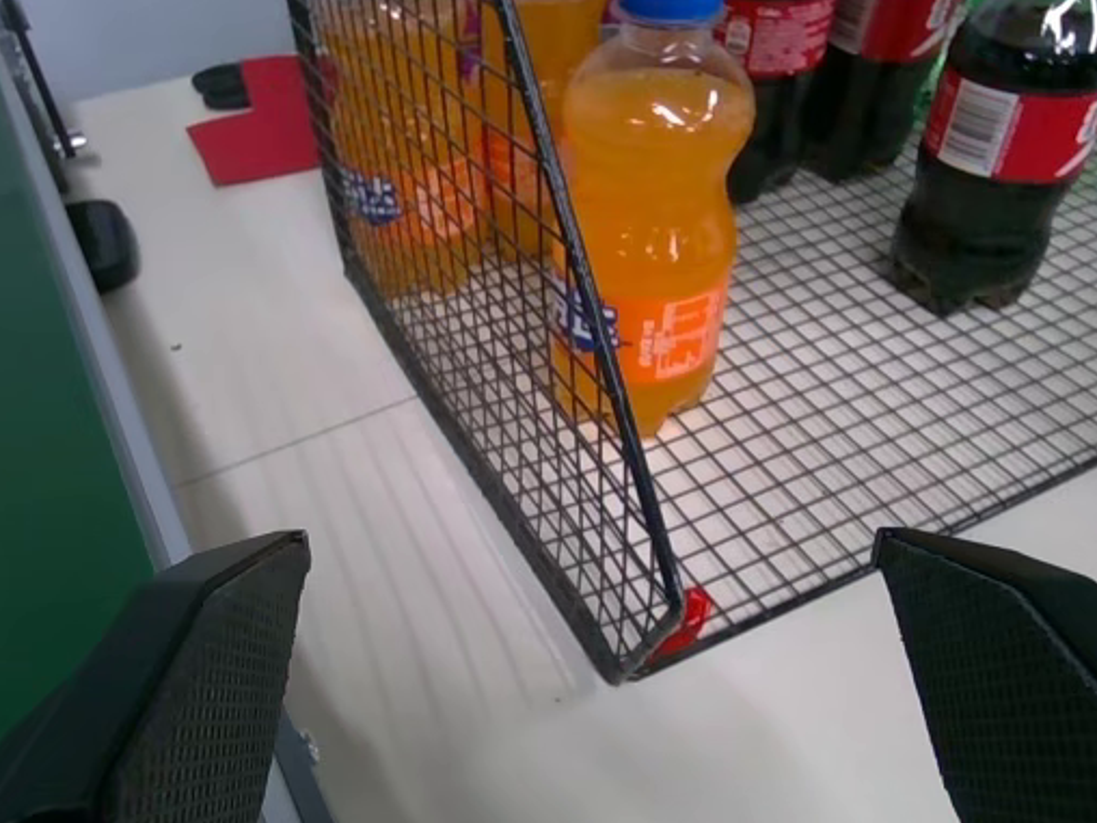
Prompt: Width of the barcode seen at x=979, y=124 greater than 1 cm? Format: JSON
Response: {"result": true}

